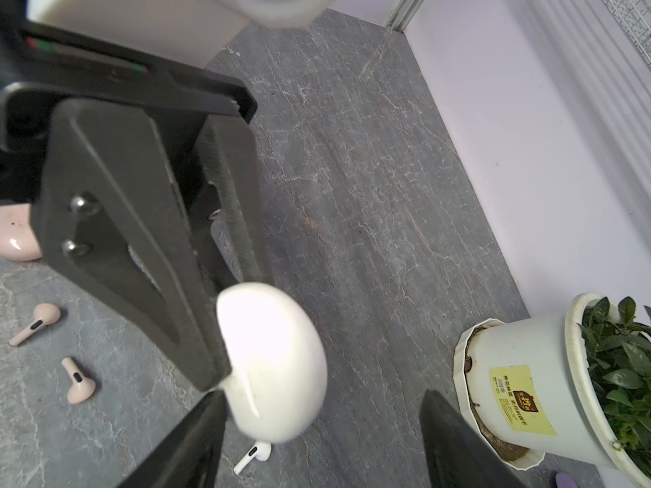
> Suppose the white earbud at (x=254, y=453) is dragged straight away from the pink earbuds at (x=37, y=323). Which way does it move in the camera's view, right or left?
Right
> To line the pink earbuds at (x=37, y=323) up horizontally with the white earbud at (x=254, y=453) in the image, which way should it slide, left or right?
Right
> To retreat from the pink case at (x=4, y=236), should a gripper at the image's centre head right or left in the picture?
Right
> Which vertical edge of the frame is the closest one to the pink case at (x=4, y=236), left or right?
Left
